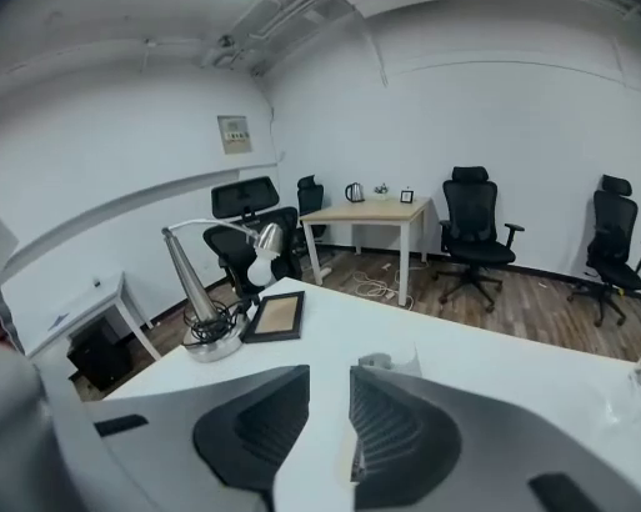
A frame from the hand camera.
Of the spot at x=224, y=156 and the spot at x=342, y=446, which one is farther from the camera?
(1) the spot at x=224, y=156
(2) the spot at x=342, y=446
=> (1) the spot at x=224, y=156
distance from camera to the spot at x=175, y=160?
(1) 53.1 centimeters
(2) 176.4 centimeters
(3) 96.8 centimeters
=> (2) 176.4 centimeters
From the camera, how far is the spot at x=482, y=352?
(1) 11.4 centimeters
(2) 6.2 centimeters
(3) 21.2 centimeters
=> (3) 21.2 centimeters
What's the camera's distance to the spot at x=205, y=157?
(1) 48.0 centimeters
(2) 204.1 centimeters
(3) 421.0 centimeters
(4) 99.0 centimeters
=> (2) 204.1 centimeters
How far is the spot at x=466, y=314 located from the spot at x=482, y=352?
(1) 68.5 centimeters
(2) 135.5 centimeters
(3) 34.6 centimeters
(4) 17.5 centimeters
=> (2) 135.5 centimeters
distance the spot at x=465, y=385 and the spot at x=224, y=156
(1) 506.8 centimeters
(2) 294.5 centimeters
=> (2) 294.5 centimeters
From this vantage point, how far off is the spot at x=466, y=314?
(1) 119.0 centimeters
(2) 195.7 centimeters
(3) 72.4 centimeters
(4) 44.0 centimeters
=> (1) 119.0 centimeters
